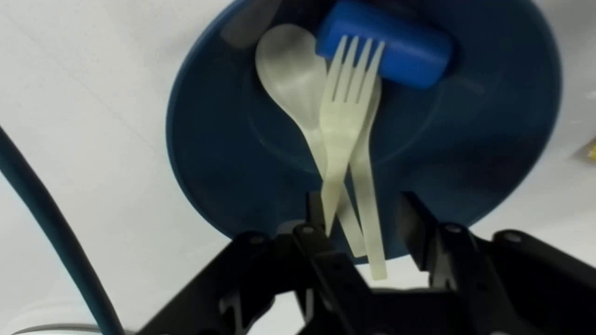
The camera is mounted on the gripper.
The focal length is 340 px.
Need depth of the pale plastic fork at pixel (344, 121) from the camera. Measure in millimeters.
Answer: 171 millimeters.
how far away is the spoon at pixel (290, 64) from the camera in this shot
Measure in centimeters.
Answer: 17.5 centimeters.
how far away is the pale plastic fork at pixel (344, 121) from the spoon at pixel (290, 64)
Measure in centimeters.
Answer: 4.0 centimeters.
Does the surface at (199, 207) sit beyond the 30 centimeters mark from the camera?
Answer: No.
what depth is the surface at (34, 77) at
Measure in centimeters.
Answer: 19.2 centimeters.
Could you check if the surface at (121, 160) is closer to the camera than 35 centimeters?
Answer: Yes.
